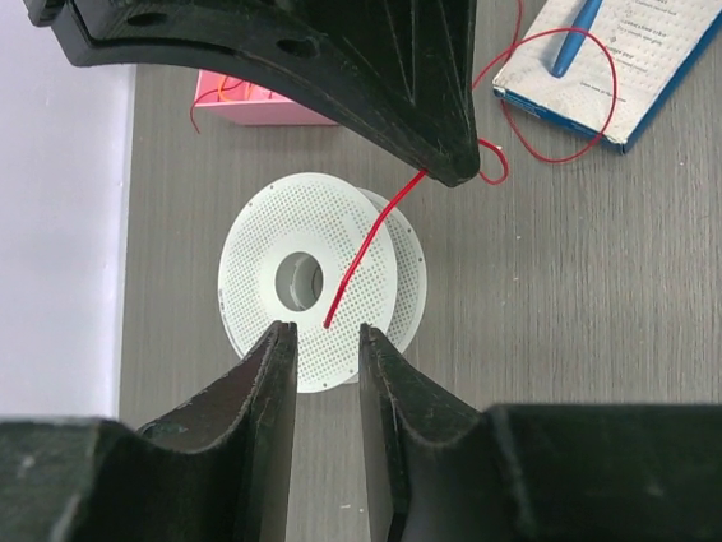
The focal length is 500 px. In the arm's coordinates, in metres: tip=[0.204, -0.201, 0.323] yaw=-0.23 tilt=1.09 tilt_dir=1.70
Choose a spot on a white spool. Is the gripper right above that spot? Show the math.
White spool: pixel (292, 244)
Where the gripper would land: (541, 327)
Offset right in the image ~ -0.199 m
Offset up in the image ~ 0.076 m
Image right, in the arm's axes = (cos(yaw), sin(yaw)) = (cos(-0.23), sin(-0.23)) = (0.974, -0.228)
Image up, in the arm's axes = (-sin(yaw), cos(yaw)) = (0.228, 0.974)
Move = offset right * image right + offset up * image up = -0.199 * (0.974, -0.228) + 0.076 * (0.228, 0.974) = (-0.176, 0.119) m
Target = tip + move = (0.204, -0.201) + (-0.176, 0.119) = (0.028, -0.082) m
Distance to move = sqrt((-0.176)**2 + 0.119**2) = 0.212 m
Lined up (within 0.02 m)? 0.212 >= 0.02, so no
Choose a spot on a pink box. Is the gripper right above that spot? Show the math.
Pink box: pixel (244, 103)
Where the gripper would land: (541, 327)
Offset right in the image ~ -0.254 m
Offset up in the image ~ 0.220 m
Image right, in the arm's axes = (cos(yaw), sin(yaw)) = (cos(-0.23), sin(-0.23)) = (0.974, -0.228)
Image up, in the arm's axes = (-sin(yaw), cos(yaw)) = (0.228, 0.974)
Move = offset right * image right + offset up * image up = -0.254 * (0.974, -0.228) + 0.220 * (0.228, 0.974) = (-0.197, 0.272) m
Target = tip + move = (0.204, -0.201) + (-0.197, 0.272) = (0.007, 0.071) m
Distance to move = sqrt((-0.197)**2 + 0.272**2) = 0.336 m
Lined up (within 0.02 m)? 0.336 >= 0.02, so no
